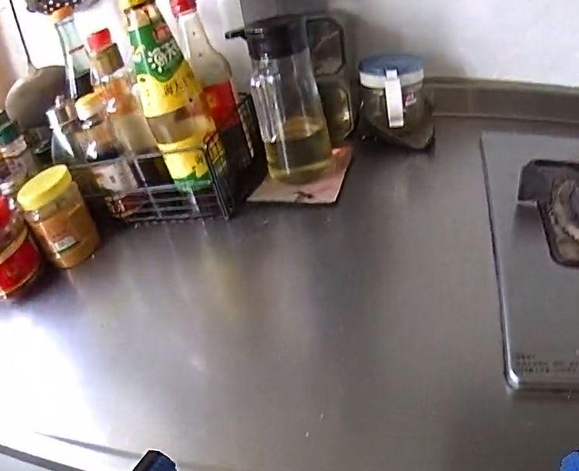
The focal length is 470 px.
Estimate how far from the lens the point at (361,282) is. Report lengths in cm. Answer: Depth: 40.8 cm.
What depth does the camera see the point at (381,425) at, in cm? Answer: Its depth is about 29.5 cm.
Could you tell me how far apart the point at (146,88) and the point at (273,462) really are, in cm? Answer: My estimate is 36.8 cm.
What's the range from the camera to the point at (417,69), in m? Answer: Close to 0.564 m.
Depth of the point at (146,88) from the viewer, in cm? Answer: 45.3 cm or so.
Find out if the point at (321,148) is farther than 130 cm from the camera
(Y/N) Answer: N
